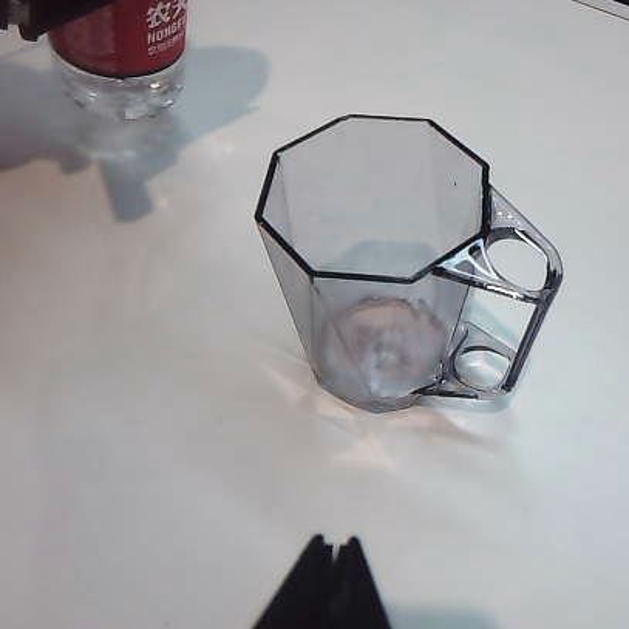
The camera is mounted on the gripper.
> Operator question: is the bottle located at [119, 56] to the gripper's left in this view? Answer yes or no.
yes
